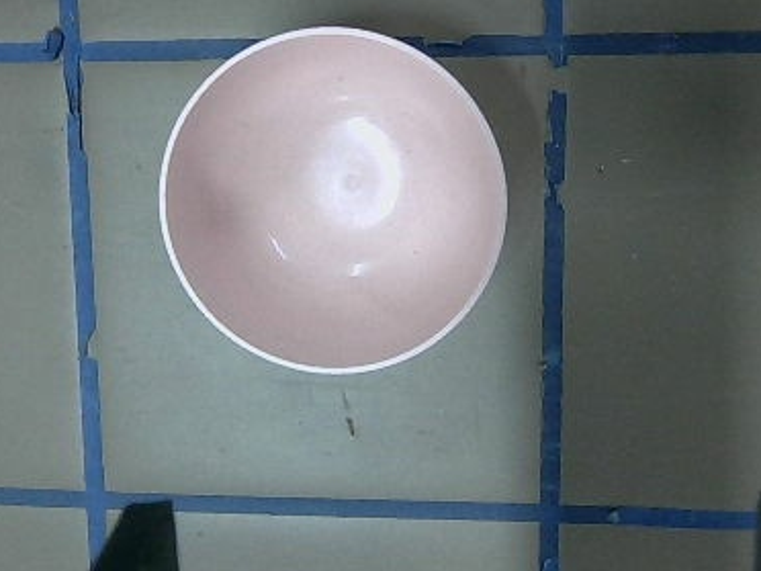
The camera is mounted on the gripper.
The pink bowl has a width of 15.0 cm.
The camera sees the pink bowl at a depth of 46.6 cm.
